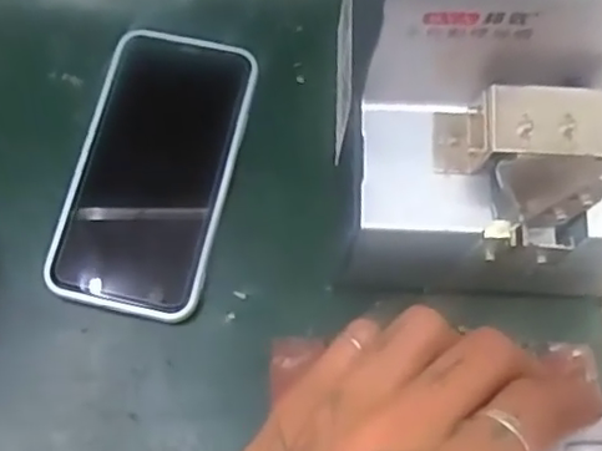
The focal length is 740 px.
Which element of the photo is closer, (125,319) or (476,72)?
(476,72)

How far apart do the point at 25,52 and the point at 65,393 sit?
0.179 metres

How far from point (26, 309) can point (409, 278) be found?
18.1 cm

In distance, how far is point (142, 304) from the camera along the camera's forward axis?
33.7 centimetres

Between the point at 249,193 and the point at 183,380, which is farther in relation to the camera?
the point at 249,193

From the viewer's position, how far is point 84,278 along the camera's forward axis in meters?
0.338

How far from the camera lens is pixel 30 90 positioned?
377 millimetres

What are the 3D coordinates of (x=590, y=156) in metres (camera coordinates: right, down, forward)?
(0.099, -0.023, 0.265)

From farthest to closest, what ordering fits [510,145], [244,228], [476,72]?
[244,228] → [476,72] → [510,145]

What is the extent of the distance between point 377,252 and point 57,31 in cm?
20.2

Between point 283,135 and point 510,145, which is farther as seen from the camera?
point 283,135

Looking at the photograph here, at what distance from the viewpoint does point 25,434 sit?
31.7 cm

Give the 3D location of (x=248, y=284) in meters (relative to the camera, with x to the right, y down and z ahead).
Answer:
(-0.025, 0.029, 0.347)

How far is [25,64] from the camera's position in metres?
0.381

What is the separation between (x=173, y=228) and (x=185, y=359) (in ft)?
0.206

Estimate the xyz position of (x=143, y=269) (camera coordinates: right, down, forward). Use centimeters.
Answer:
(-7.4, 2.1, 34.2)

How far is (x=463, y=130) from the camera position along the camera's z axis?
286mm

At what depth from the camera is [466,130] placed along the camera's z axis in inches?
11.24

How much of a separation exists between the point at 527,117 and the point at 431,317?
3.03 inches

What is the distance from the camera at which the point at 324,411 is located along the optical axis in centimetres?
24.5

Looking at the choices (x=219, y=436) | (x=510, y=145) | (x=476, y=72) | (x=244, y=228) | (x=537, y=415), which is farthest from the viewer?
(x=244, y=228)

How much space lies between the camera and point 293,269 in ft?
1.150

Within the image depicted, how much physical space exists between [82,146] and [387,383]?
0.651 ft
